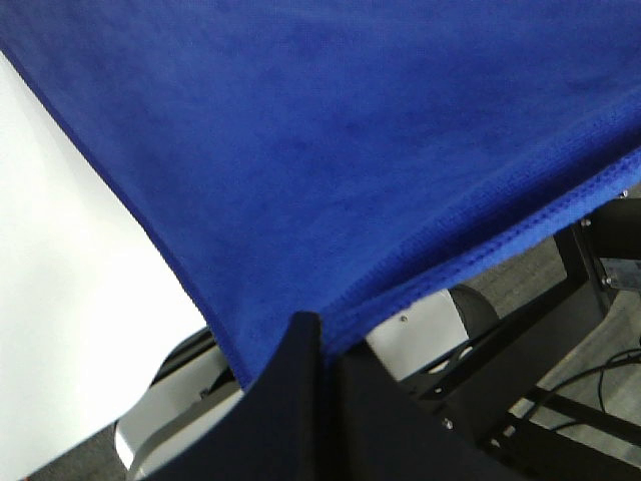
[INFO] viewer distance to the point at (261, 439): 68 millimeters
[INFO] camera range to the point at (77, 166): 343 millimeters
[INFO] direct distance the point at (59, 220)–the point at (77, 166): 39 millimeters
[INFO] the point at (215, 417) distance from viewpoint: 586 millimeters
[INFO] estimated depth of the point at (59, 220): 337 millimeters
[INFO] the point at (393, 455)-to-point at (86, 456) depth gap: 922 millimeters
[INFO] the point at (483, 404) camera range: 504 millimeters
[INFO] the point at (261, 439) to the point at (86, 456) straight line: 1113 millimeters
